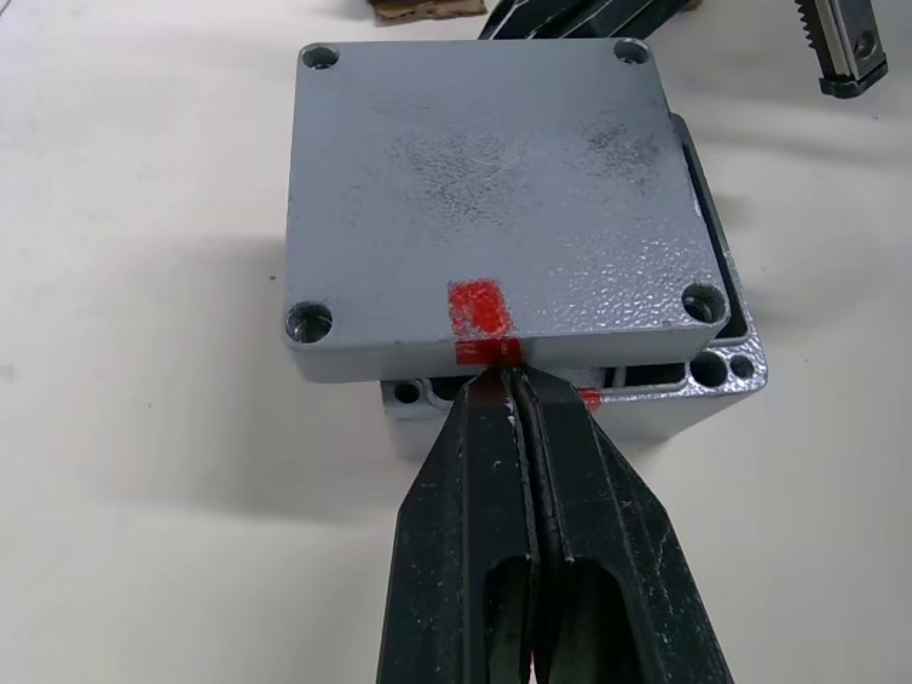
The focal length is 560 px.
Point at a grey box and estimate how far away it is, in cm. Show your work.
Location: (515, 164)
Edge pixels: (290, 215), (694, 194)
Span in pixels = √((694 − 290)² + (215 − 194)²) = 405 px
Real span ≈ 7.3 cm
Distance from the camera = focal length × real span ÷ span in pixels = 560 × 7.3 ÷ 405 = 10.1 cm
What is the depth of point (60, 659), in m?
0.118
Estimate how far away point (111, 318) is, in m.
0.151
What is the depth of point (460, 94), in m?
0.110
